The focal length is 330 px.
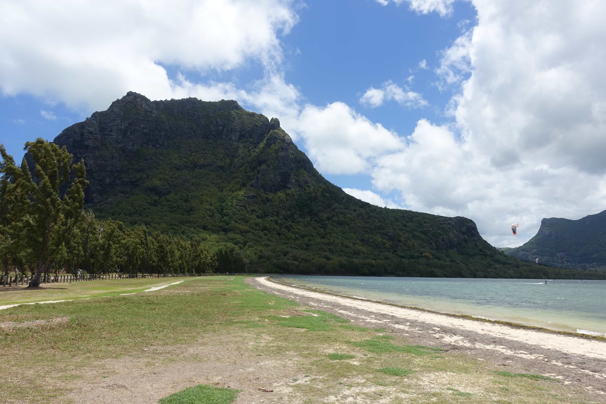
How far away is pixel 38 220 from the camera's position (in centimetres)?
3625

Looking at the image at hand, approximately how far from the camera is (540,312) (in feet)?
119

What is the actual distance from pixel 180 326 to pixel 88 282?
45.3 metres

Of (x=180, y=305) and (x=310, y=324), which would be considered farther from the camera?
(x=180, y=305)

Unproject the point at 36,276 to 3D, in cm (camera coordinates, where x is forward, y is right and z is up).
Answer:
(3562, -2843, -798)

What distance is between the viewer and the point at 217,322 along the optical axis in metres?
18.6

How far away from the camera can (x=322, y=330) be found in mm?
17422

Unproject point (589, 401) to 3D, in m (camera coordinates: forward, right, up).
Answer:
(8.43, 7.24, -5.04)

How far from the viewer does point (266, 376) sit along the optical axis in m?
9.66

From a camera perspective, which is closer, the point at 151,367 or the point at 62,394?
the point at 62,394

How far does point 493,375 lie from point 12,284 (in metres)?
55.6

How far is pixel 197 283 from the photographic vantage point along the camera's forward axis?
192 ft

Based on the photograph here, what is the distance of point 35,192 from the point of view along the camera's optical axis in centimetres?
3569

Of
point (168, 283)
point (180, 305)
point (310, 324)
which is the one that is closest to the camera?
point (310, 324)

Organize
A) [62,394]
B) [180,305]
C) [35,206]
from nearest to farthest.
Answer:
[62,394] < [180,305] < [35,206]

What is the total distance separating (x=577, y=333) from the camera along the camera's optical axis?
20672mm

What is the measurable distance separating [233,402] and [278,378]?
2.09m

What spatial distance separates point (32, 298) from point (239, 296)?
57.2 feet

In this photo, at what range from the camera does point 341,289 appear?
2665 inches

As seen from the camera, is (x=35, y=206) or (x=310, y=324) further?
(x=35, y=206)

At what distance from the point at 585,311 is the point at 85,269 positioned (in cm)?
8526

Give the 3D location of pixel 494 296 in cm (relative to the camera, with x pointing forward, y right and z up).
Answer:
(6028, 3461, -1712)

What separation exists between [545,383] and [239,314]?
661 inches
